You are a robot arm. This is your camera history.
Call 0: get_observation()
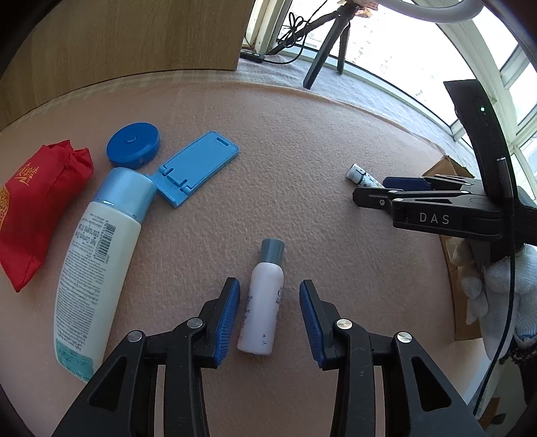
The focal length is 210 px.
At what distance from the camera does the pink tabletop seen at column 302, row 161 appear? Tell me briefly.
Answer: Maybe 18.9 cm.
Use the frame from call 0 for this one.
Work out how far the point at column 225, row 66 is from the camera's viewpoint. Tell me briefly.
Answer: Depth: 23.1 cm.
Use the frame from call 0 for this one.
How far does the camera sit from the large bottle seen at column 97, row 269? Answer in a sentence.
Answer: The camera is 8.3 cm from the large bottle seen at column 97, row 269.
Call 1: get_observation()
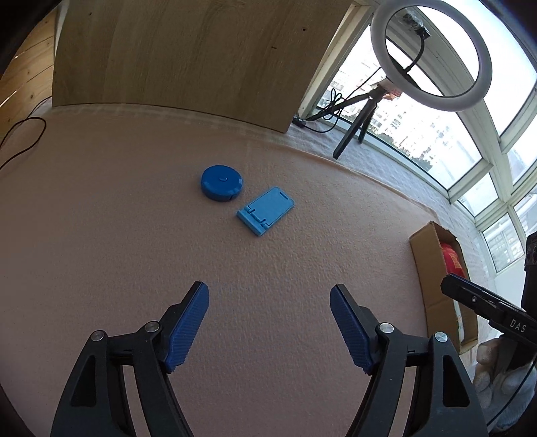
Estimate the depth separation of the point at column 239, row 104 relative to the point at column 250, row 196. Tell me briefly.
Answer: 6.3 cm farther.
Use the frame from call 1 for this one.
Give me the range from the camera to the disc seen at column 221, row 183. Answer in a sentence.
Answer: It's about 23.0 cm away.
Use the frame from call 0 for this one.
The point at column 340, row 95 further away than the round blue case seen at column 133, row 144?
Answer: yep
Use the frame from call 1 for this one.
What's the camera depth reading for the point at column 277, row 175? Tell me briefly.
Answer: 29.3 cm.
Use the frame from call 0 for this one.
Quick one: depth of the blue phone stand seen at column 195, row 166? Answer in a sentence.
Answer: The camera is 14.9 cm from the blue phone stand seen at column 195, row 166.
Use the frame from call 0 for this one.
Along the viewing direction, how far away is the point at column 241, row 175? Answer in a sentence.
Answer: Its depth is about 16.4 cm.
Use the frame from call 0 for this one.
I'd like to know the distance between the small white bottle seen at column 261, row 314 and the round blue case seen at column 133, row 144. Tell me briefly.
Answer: Estimated: 16.2 cm.
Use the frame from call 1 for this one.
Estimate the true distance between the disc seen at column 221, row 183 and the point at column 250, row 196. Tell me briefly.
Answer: Approximately 4.1 cm.
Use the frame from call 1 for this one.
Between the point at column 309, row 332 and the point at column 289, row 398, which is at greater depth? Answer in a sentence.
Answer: The point at column 309, row 332 is deeper.
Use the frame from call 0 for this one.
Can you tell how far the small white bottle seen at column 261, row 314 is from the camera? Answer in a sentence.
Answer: It's about 11.0 cm away.
